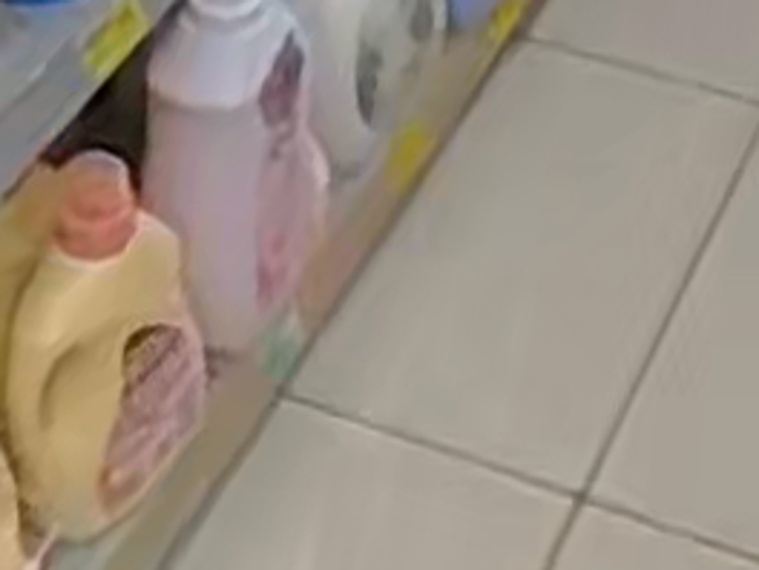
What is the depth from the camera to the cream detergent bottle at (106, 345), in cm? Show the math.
Opposite edges: (94, 151), (94, 536)
Physical size parallel to the image plane: about 27.2 cm
Size in pixels = 536 - 151 = 385 px
Focal length: about 2050 px
Depth = focal length * physical size / size in pixels = 2050 * 27.2 / 385 = 144.8 cm
